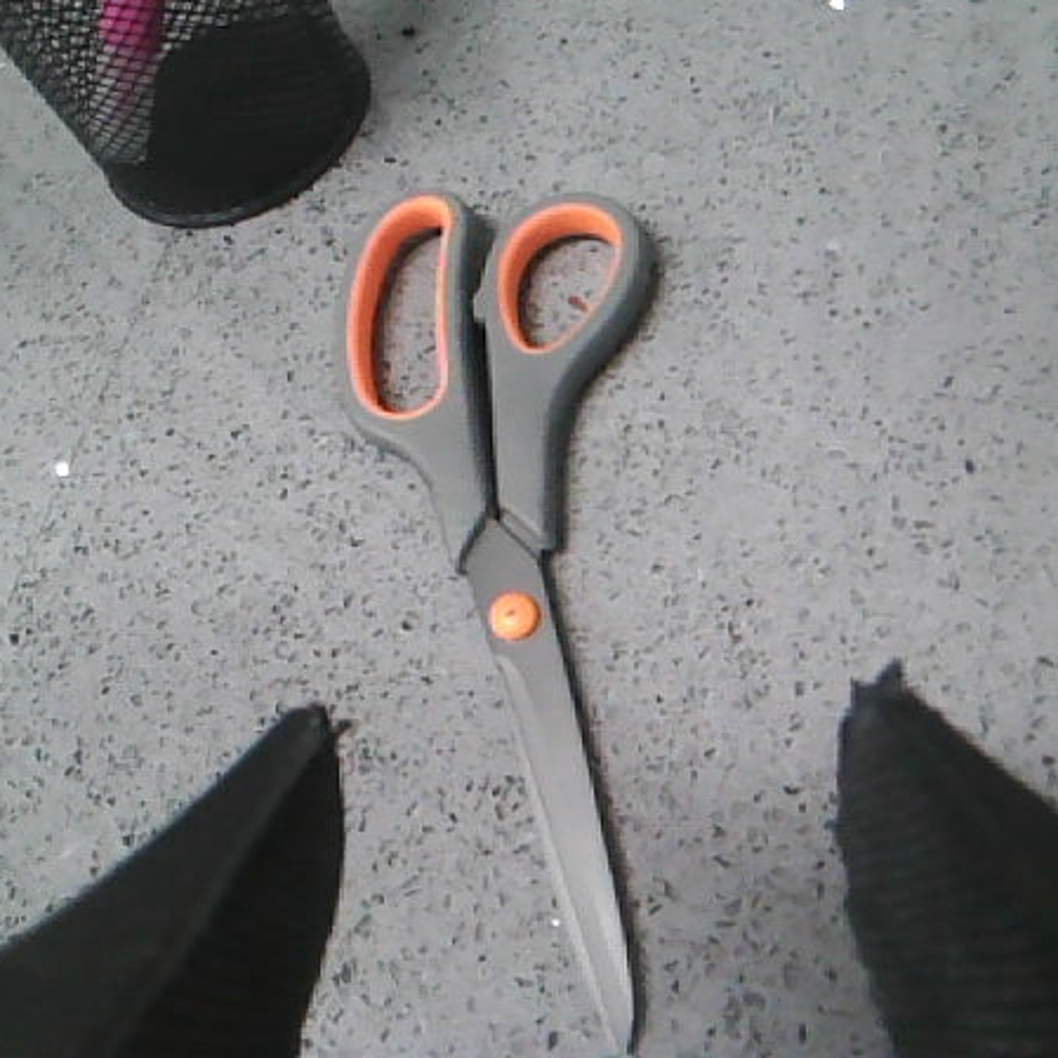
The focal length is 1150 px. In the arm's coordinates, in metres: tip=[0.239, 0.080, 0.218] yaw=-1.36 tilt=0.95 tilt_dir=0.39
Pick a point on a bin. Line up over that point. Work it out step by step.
Bin: at (189, 71)
Spot straight below the gripper: (758, 955)
Offset right in the image ≈ -0.114 m
Offset up in the image ≈ 0.211 m
Image right, in the arm's axes = (cos(yaw), sin(yaw)) = (cos(-1.36), sin(-1.36)) = (0.209, -0.978)
Image up, in the arm's axes = (-sin(yaw), cos(yaw)) = (0.978, 0.209)
Move = offset right · image right + offset up · image up = -0.114 · (0.209, -0.978) + 0.211 · (0.978, 0.209) = (0.183, 0.156) m
Goal = tip + move = (0.239, 0.080) + (0.183, 0.156) = (0.422, 0.236) m
Length of the move = √(0.183² + 0.156²) = 0.240 m
Lined up already (within 0.02 m)? 0.240 ≥ 0.02, so no
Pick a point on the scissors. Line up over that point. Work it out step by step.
Scissors: at (493, 493)
Spot straight below the gripper: (758, 955)
Offset right in the image ≈ -0.046 m
Offset up in the image ≈ 0.096 m
Image right, in the arm's axes = (cos(yaw), sin(yaw)) = (cos(-1.36), sin(-1.36)) = (0.209, -0.978)
Image up, in the arm's axes = (-sin(yaw), cos(yaw)) = (0.978, 0.209)
Move = offset right · image right + offset up · image up = -0.046 · (0.209, -0.978) + 0.096 · (0.978, 0.209) = (0.084, 0.065) m
Goal = tip + move = (0.239, 0.080) + (0.084, 0.065) = (0.323, 0.145) m
Length of the move = √(0.084² + 0.065²) = 0.106 m
Lined up already (within 0.02 m)? 0.106 ≥ 0.02, so no
